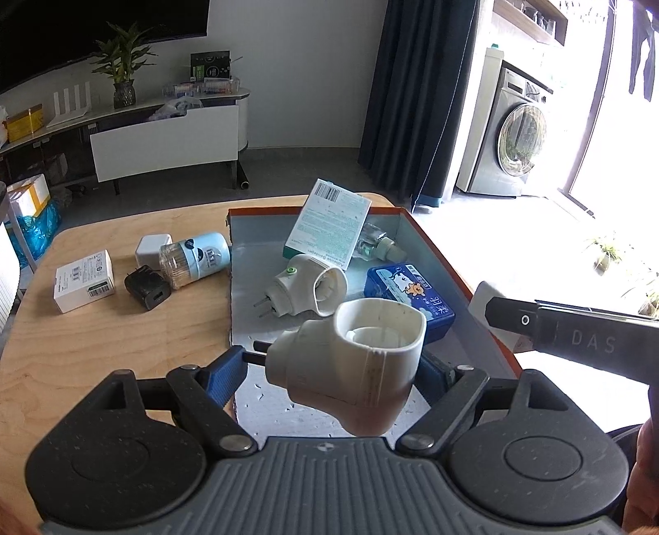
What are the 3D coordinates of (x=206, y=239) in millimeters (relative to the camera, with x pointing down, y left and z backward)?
(-43, 122, -289)

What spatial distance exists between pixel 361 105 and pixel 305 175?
51.8 centimetres

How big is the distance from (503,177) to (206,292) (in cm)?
178.4

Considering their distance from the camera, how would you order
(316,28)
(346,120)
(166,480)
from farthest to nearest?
(346,120)
(316,28)
(166,480)

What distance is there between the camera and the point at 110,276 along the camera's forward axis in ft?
0.875

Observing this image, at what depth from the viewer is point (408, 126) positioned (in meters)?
1.155

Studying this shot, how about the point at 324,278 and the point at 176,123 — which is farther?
the point at 176,123

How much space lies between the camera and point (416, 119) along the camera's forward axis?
1085 millimetres

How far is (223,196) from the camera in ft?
3.889

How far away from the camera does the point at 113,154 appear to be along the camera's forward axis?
2.751ft

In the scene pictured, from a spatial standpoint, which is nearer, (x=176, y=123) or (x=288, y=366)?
(x=288, y=366)

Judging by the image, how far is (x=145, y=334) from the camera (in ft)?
0.798

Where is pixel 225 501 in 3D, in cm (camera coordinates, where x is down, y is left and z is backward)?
(3.8, 1.8, -4.2)

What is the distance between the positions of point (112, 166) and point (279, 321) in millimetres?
1059

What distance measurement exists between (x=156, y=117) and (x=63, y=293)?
92.6 cm

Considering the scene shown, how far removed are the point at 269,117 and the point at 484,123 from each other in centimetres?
109.5

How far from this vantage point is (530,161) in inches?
59.67

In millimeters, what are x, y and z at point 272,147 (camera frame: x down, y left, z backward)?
(-714, 290, -1491)

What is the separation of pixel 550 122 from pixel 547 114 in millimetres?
100

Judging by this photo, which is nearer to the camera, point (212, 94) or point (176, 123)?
point (176, 123)

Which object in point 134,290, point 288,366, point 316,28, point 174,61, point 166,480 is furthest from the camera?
point 316,28

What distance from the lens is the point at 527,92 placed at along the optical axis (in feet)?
3.807

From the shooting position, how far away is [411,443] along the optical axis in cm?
5.9
